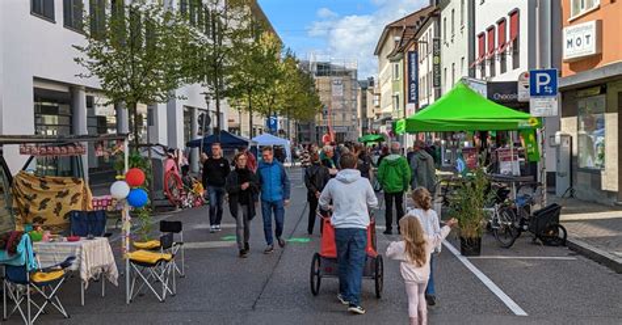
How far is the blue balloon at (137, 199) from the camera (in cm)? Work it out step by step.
Opposite edges: (126, 198), (148, 198)
True size ≈ 26.8 cm
Size in pixels = 148 - 126 = 22 px
Focal length ≈ 680 px
Depth = focal length * true size / size in pixels = 680 * 26.8 / 22 = 828.4 cm
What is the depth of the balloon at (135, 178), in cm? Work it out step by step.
Opposite edges: (125, 177), (145, 177)
True size ≈ 25.4 cm
Size in pixels = 145 - 125 = 20 px
Depth = focal length * true size / size in pixels = 680 * 25.4 / 20 = 863.6 cm
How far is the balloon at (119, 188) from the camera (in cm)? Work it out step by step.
Opposite edges: (109, 190), (130, 190)
True size ≈ 23.8 cm
Size in pixels = 130 - 109 = 21 px
Depth = focal length * true size / size in pixels = 680 * 23.8 / 21 = 770.7 cm
